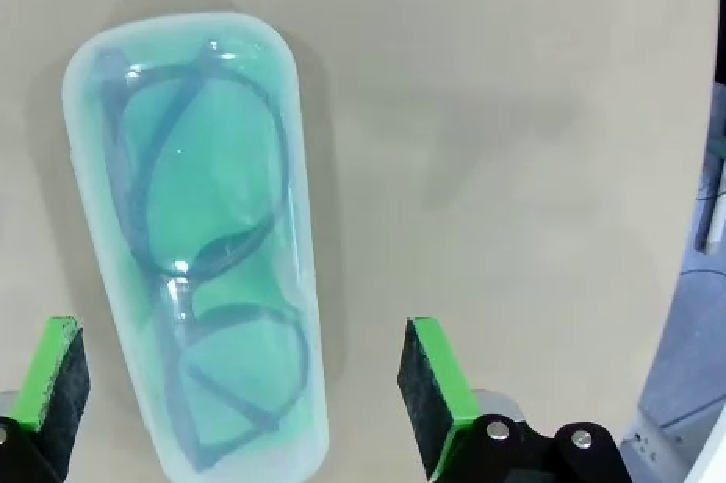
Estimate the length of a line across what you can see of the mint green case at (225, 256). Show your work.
Actual span ≈ 6.7 cm
Edge pixels: (100, 270), (312, 247)
Span in the image = √((312 − 100)² + (270 − 247)²) = 213 px
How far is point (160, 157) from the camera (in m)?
0.15
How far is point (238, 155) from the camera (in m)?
0.15
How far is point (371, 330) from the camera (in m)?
0.20
